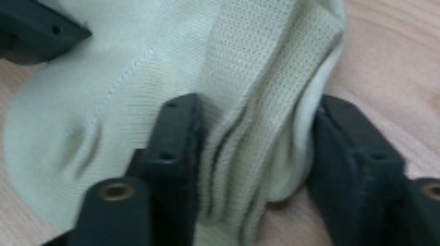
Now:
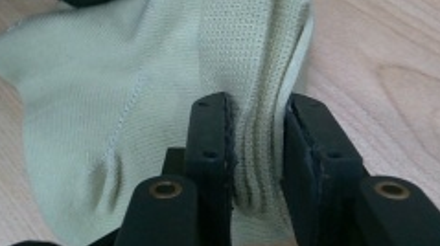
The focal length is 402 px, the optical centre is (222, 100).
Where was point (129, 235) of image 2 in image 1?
on the gripper
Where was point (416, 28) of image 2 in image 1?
out of view
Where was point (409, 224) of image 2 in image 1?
on the gripper
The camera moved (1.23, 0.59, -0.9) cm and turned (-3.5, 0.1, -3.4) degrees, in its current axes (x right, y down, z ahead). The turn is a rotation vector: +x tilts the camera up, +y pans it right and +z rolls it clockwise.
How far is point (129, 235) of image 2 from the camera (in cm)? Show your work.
In image 1: it moves with the camera, so can't triangulate
Depth: about 5.4 cm
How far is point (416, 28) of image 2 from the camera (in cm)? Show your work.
In image 1: out of view, so can't triangulate
Depth: about 12.1 cm
